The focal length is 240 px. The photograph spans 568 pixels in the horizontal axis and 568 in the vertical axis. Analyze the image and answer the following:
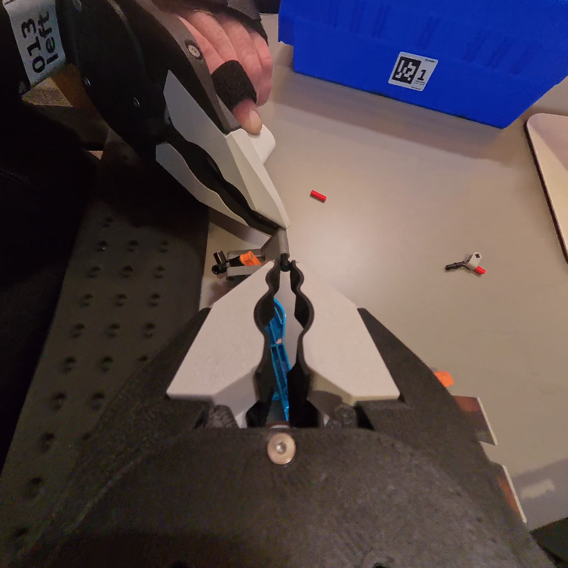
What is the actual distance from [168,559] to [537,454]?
0.818ft

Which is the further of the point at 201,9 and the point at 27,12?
the point at 201,9

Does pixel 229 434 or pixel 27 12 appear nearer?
pixel 229 434

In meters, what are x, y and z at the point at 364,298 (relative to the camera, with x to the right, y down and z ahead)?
(0.068, 0.013, 0.202)

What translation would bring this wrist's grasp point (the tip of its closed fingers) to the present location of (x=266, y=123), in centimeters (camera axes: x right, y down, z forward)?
(-2.0, -16.4, 11.3)

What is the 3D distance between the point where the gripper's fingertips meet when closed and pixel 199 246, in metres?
0.09

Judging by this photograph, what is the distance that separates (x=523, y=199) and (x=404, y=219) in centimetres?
13.5

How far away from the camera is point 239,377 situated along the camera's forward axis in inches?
2.65

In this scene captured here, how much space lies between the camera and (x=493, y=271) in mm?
217

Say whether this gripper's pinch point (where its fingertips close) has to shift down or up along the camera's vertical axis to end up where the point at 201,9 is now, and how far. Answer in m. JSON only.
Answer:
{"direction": "up", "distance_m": 0.147}

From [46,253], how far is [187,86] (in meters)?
0.16

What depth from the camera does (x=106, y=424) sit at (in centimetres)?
5.7

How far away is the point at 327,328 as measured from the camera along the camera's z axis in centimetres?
8.5

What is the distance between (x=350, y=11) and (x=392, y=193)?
0.18 m

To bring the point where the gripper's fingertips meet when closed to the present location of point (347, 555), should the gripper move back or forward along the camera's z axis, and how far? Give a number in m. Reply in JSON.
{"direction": "back", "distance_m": 0.115}

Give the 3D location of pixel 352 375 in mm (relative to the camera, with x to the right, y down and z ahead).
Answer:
(20, 26, 69)

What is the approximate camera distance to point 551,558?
130 millimetres

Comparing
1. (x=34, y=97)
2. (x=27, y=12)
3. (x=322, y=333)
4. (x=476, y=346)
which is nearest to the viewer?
(x=322, y=333)

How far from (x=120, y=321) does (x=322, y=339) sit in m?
0.15

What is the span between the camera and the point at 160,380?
0.07 meters

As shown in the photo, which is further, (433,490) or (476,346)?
(476,346)

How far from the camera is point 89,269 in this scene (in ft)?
0.58

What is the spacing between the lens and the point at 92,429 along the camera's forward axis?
14.2 centimetres

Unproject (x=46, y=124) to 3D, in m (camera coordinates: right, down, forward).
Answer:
(-0.182, -0.122, 0.182)

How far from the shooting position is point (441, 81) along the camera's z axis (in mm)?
258

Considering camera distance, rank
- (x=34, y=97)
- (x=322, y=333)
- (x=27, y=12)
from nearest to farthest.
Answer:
(x=322, y=333)
(x=27, y=12)
(x=34, y=97)

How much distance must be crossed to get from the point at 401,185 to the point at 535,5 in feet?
0.51
